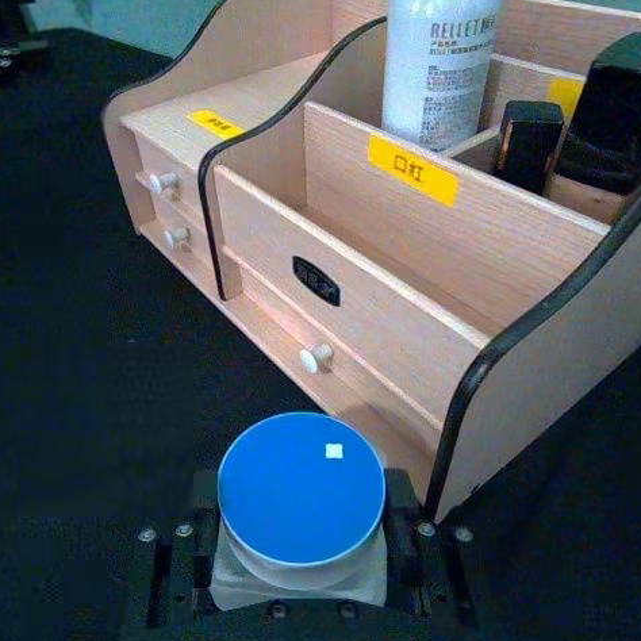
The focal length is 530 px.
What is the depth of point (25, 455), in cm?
25.5
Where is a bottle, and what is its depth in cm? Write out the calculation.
Position in the image: (440, 37)
Endpoints: (386, 69), (486, 75)
Span in pixels = sqrt((486 - 386)^2 + (75 - 69)^2) = 100 px
Real span: about 4.2 cm
Depth = focal length * real span / span in pixels = 530 * 4.2 / 100 = 22.3 cm
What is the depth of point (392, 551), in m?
0.139
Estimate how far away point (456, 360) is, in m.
0.171
